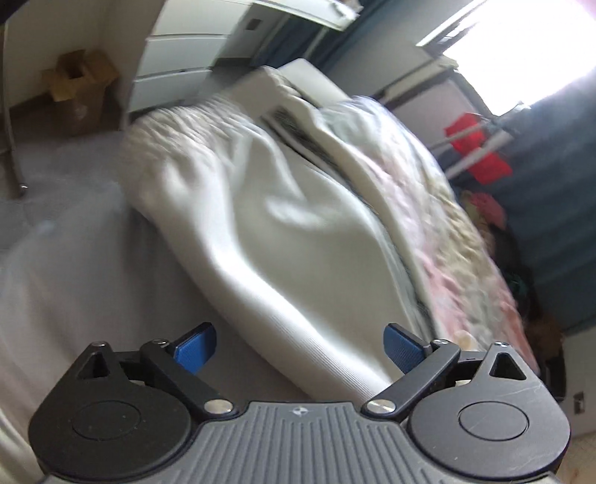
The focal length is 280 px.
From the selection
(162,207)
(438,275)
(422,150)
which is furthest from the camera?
(422,150)

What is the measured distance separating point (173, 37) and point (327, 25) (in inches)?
36.95

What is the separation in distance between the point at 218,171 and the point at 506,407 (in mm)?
194

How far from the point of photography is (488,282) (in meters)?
0.626

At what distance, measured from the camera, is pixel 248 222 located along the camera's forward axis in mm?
199

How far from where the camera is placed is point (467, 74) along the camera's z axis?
1.238 metres

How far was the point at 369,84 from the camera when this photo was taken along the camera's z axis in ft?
4.991

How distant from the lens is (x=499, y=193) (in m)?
1.358

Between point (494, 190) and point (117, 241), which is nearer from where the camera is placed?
point (117, 241)

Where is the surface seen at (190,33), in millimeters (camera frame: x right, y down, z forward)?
(-385, -792, 671)

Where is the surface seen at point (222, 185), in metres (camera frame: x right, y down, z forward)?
(-0.053, -0.050, 0.178)

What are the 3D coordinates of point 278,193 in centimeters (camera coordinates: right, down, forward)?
(-1.7, -5.3, 21.5)

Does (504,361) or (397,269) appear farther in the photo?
(397,269)

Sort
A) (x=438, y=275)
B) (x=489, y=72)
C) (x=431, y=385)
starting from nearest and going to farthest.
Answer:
1. (x=431, y=385)
2. (x=438, y=275)
3. (x=489, y=72)

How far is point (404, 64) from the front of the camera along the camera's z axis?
4.391 ft

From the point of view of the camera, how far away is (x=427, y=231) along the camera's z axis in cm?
49.3

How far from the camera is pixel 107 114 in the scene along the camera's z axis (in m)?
0.866

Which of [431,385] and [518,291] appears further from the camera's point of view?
[518,291]

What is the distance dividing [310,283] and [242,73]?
192.2 centimetres

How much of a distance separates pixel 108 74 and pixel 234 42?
993 mm

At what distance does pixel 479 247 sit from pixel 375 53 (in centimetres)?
149.2

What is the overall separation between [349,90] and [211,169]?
1839 mm

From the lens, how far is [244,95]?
0.228 m
